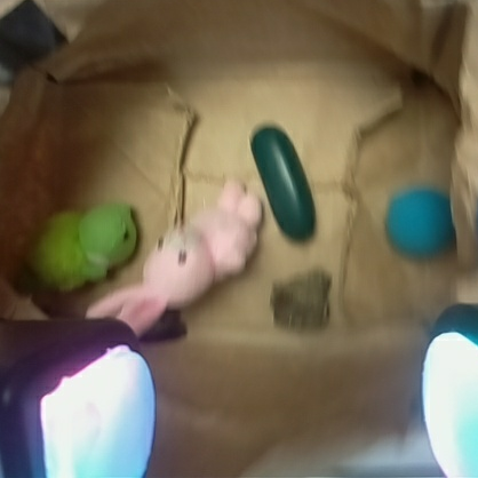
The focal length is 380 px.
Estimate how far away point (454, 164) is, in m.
0.15
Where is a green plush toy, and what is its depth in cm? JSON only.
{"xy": [78, 248], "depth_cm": 21.2}
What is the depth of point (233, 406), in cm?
19.1
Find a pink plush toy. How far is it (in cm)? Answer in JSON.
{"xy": [207, 249], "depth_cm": 20.3}
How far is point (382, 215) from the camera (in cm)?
24.4
